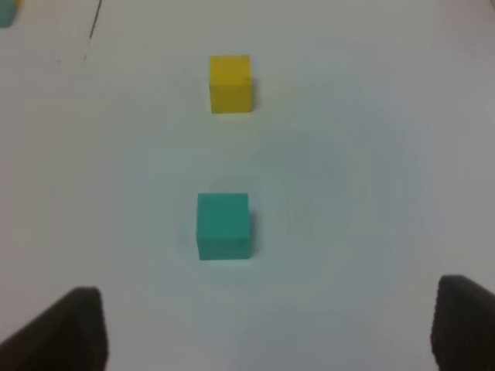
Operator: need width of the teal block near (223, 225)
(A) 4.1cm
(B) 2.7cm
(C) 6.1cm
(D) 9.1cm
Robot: (A)
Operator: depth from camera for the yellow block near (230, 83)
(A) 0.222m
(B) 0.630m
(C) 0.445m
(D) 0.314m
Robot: (C)
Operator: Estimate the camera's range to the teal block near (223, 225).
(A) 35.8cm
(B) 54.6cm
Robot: (A)
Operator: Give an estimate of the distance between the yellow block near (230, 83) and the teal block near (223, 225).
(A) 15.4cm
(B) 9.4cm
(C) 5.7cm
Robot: (A)
